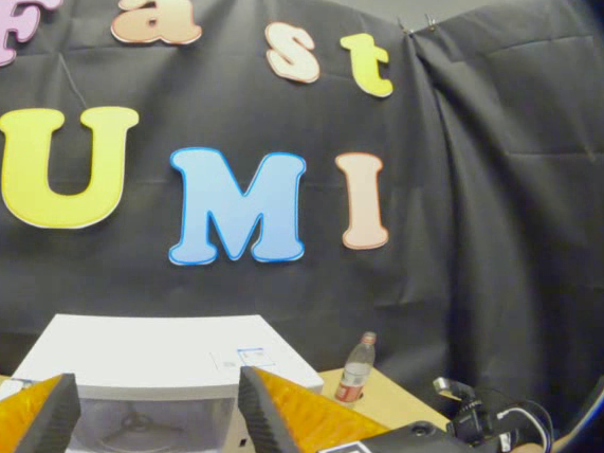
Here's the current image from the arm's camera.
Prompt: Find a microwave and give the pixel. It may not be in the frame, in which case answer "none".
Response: (153, 360)

